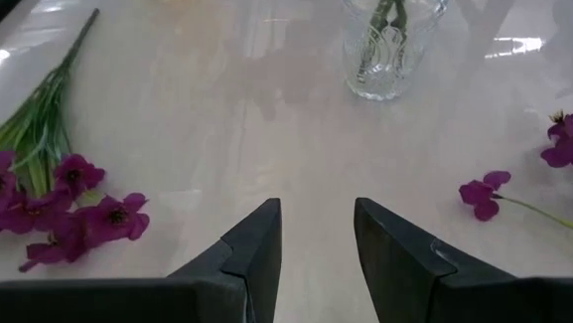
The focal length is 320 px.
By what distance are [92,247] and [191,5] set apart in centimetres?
28.6

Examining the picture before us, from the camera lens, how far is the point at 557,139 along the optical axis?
22.1 centimetres

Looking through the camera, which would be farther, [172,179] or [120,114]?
[120,114]

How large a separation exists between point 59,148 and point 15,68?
0.162 meters

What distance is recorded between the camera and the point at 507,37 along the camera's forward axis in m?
0.298

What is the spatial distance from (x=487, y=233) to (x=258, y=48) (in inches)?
9.79

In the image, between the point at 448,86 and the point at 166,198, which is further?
the point at 448,86

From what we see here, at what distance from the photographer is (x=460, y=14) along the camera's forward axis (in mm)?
323

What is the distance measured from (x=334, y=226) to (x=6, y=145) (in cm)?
24.9

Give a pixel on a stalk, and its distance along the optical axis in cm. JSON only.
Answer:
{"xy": [484, 195], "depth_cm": 19.8}

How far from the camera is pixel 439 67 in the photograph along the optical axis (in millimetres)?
284

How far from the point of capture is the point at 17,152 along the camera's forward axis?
0.751 ft

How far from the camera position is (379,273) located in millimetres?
83

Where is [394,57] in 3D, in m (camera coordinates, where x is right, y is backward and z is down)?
(0.078, -0.231, -0.076)

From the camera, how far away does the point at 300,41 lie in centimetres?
31.8

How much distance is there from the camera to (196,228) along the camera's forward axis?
0.216 m

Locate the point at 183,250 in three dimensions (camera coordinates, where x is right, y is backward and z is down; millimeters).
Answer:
(-67, -208, 58)

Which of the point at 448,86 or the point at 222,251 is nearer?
the point at 222,251
